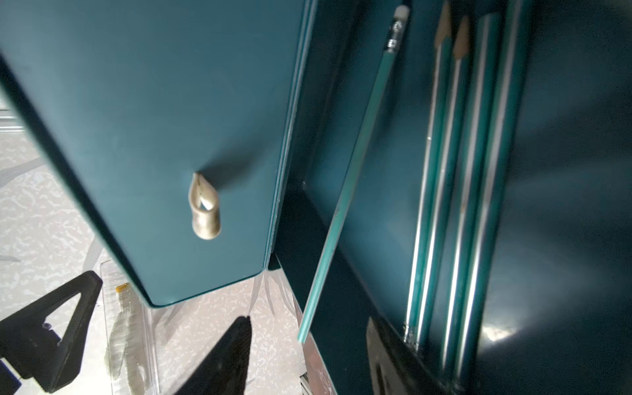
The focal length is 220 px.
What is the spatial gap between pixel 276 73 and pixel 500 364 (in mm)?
157

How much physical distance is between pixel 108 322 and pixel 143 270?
0.44 metres

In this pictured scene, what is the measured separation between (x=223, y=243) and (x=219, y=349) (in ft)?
0.20

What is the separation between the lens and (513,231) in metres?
0.09

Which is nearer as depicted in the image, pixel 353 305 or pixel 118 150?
pixel 118 150

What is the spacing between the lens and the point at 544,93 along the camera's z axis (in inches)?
3.07

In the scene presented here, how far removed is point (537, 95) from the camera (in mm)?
80

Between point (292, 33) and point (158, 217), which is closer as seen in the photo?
point (292, 33)

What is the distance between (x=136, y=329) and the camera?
426 millimetres

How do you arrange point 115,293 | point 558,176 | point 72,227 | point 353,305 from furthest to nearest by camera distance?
point 72,227 > point 115,293 > point 353,305 > point 558,176

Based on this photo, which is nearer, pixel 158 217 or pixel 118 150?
pixel 118 150

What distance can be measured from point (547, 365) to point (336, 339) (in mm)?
102

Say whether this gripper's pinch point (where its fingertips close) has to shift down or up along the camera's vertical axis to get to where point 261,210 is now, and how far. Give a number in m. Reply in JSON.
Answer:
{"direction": "up", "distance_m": 0.045}

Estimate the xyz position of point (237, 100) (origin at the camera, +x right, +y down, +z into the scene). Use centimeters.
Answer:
(-2.4, -3.1, 7.6)

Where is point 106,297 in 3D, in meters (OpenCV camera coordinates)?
(-0.369, 0.169, 0.406)

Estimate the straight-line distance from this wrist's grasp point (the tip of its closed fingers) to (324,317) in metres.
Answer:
0.07

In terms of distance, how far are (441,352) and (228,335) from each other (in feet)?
0.40

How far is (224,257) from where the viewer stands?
13.7 centimetres

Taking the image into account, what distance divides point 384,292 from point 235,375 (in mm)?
119

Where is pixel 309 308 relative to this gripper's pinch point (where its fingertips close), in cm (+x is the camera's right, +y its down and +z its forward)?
(0.0, 1.4, 4.6)

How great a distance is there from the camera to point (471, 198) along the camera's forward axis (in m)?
0.10

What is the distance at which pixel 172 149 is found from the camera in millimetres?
78

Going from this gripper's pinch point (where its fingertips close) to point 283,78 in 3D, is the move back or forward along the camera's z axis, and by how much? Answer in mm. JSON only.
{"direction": "back", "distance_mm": 18}

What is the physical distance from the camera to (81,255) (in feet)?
1.60

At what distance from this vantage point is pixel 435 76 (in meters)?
0.10

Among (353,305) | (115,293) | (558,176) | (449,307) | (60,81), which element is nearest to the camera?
(60,81)

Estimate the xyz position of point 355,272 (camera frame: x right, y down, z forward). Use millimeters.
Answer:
(40, 58, 187)
